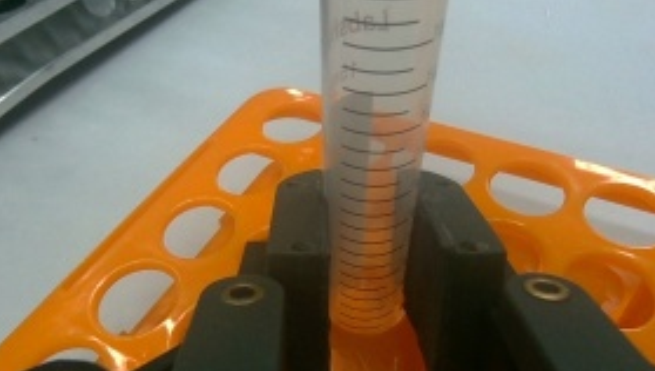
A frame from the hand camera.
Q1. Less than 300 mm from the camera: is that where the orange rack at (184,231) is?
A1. yes

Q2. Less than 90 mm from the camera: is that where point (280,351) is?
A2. yes

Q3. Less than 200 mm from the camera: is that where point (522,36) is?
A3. no

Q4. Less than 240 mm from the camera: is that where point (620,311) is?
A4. yes

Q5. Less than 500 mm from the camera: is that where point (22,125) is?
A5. yes

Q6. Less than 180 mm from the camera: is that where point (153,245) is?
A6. yes

